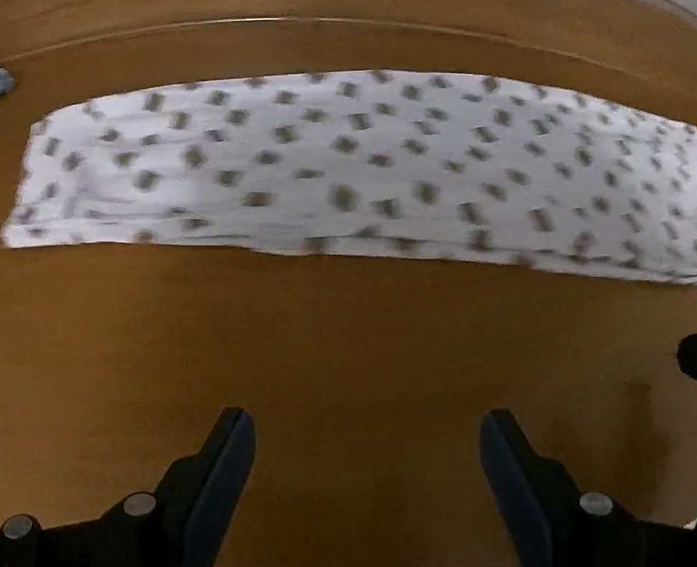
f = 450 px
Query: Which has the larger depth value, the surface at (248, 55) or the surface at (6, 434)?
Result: The surface at (248, 55)
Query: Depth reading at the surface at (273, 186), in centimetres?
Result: 22.8 centimeters
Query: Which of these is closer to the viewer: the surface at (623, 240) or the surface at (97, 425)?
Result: The surface at (97, 425)
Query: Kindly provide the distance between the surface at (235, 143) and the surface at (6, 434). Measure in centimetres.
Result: 19.8 centimeters
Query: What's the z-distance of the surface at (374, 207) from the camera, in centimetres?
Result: 22.8 centimeters
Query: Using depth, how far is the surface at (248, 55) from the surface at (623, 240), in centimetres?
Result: 28.7 centimeters
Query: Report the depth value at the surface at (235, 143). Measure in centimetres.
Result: 24.0 centimeters
